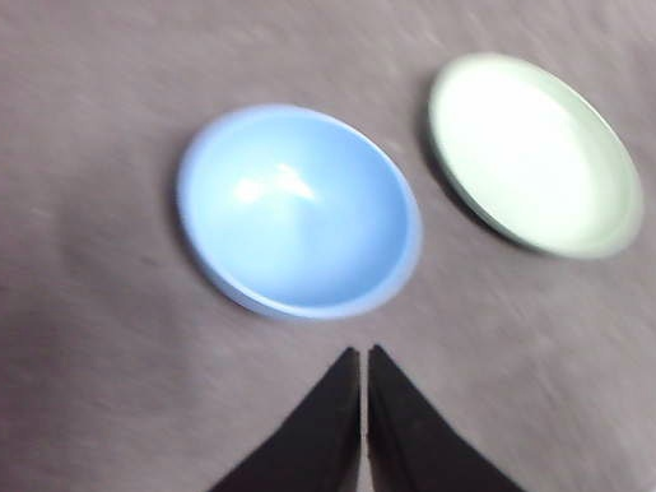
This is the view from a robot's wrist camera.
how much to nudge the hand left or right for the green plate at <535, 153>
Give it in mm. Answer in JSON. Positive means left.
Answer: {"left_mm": -149}
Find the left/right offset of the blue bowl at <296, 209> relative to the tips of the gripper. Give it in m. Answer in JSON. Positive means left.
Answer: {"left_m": 0.046}
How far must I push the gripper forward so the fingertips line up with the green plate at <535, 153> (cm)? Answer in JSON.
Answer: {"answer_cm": 39.5}
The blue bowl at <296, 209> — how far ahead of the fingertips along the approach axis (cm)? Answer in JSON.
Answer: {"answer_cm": 25.2}
